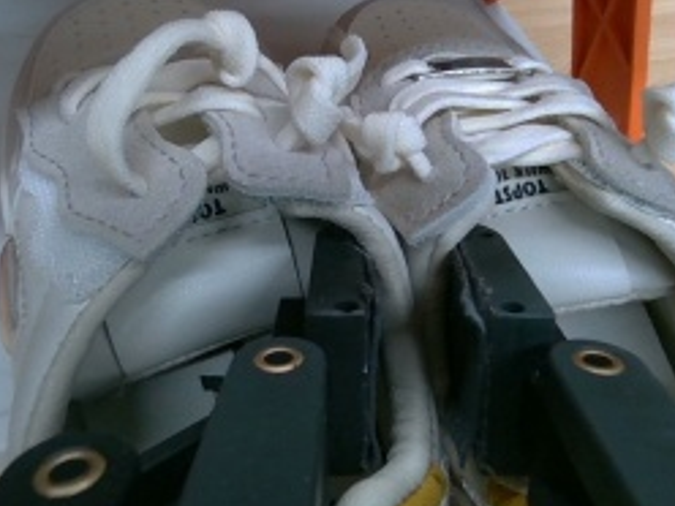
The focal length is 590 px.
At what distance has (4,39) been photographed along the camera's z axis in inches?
8.69

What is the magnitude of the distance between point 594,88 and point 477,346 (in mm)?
169

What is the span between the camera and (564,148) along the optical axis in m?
0.105

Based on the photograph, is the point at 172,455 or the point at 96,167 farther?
the point at 96,167

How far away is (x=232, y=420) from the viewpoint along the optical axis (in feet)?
0.202

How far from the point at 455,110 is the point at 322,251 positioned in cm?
3.9

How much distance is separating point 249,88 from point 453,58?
4.5 cm

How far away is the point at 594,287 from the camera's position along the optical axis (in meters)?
0.099

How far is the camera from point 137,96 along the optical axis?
3.59 inches

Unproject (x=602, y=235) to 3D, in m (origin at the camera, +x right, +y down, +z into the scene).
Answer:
(0.046, -0.003, 0.102)

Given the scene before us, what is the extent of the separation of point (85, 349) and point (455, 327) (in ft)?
0.175

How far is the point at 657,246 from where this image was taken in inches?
3.89

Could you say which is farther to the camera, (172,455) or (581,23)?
(581,23)

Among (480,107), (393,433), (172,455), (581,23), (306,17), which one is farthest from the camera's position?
(306,17)

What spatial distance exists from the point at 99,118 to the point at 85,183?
1.0 cm

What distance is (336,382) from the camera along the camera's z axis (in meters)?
0.077

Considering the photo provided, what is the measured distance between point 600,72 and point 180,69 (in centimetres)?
16.5

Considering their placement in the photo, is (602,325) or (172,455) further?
(602,325)

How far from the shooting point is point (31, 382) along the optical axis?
8.3 cm

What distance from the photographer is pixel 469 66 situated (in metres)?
0.118

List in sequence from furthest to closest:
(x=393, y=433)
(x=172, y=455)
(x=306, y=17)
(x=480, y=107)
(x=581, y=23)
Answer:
(x=306, y=17)
(x=581, y=23)
(x=480, y=107)
(x=393, y=433)
(x=172, y=455)

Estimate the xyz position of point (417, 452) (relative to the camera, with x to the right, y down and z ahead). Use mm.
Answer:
(11, 28, 82)

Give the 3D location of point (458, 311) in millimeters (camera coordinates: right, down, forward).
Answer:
(18, 8, 87)
